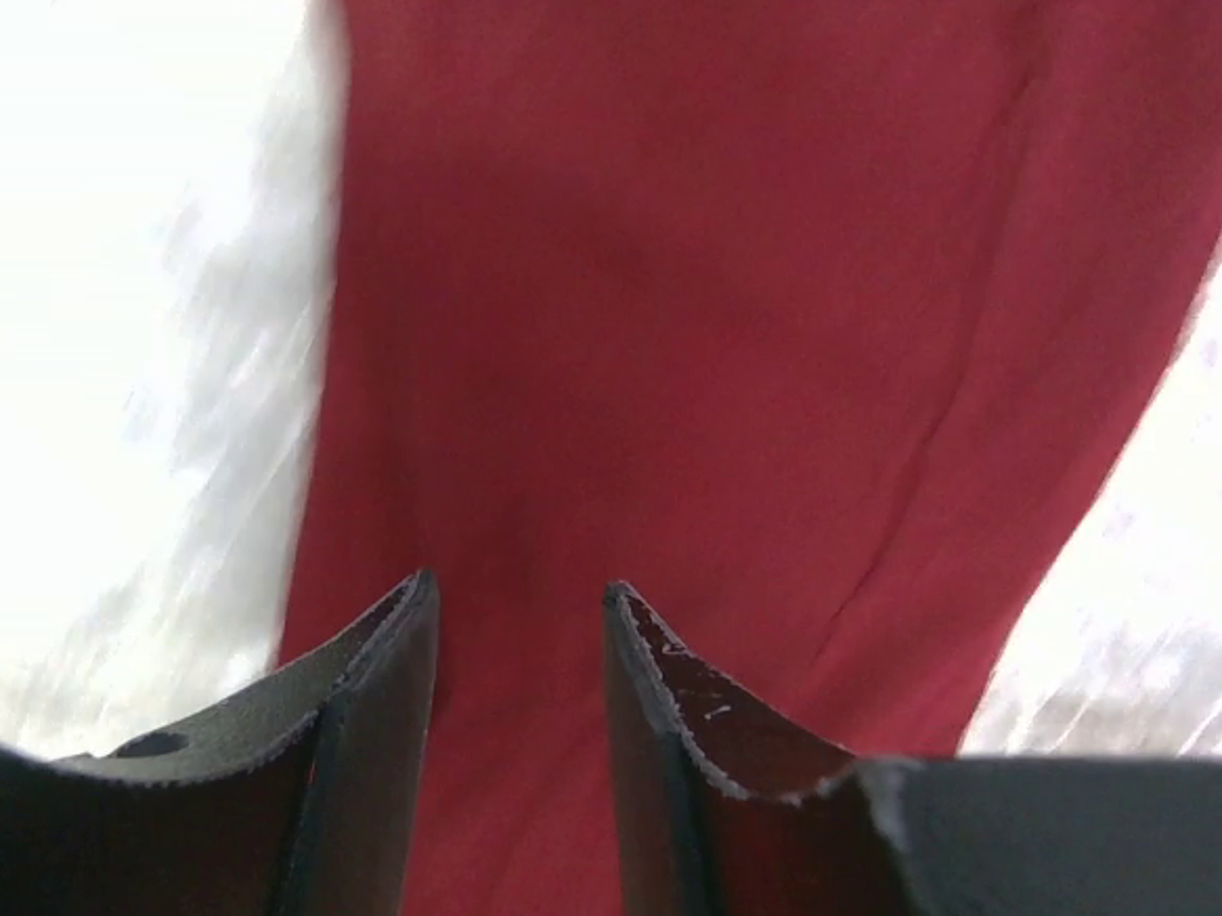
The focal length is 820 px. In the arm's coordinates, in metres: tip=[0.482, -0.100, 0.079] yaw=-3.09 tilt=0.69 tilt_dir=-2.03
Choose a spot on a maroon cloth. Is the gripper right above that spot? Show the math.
Maroon cloth: at (766, 307)
Where the gripper would land: (440, 508)
Offset right in the image ≈ 0.089 m
Offset up in the image ≈ 0.047 m
Image right, in the arm's axes = (cos(yaw), sin(yaw)) = (cos(-3.09), sin(-3.09)) = (-0.999, -0.052)
Image up, in the arm's axes = (-sin(yaw), cos(yaw)) = (0.052, -0.999)
Move = offset right × image right + offset up × image up = 0.089 × (-0.999, -0.052) + 0.047 × (0.052, -0.999) = (-0.086, -0.052) m
Target = tip + move = (0.482, -0.100) + (-0.086, -0.052) = (0.396, -0.152) m
Length of the move = √((-0.086)² + (-0.052)²) = 0.100 m
Lined up (within 0.02 m)? 0.100 ≥ 0.02, so no
